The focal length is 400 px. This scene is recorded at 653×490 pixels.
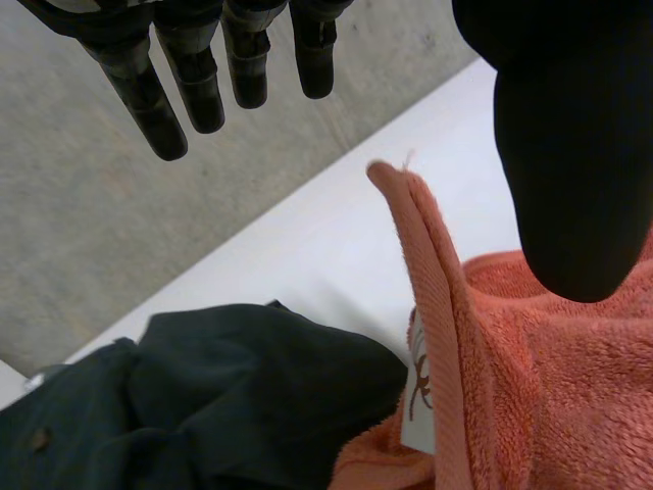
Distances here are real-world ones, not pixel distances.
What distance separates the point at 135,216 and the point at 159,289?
10.8cm

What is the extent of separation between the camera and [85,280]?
0.507m

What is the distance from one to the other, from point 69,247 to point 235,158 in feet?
0.757

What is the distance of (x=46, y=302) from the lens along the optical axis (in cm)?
50.2

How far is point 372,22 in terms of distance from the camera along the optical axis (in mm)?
590

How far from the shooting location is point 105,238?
0.496m

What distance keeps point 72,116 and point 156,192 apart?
0.118 m

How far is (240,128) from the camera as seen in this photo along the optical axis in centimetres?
52.4

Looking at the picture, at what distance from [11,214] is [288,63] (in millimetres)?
375

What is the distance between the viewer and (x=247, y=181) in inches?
21.82

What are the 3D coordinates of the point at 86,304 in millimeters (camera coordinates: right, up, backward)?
(-315, -74, -519)

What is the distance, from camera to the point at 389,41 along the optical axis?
0.612m

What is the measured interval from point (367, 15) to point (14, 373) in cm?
68.1

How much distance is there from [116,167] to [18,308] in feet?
0.712

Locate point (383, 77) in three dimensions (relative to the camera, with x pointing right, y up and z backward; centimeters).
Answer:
(8.6, 26.6, -62.0)

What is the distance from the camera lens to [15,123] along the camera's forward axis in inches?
16.07

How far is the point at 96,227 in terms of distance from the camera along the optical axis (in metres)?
0.486

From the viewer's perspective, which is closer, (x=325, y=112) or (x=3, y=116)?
(x=3, y=116)

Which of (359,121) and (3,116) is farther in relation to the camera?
(359,121)

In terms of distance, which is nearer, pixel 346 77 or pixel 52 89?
pixel 52 89

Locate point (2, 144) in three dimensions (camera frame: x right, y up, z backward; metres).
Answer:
(-0.338, 0.108, -0.413)
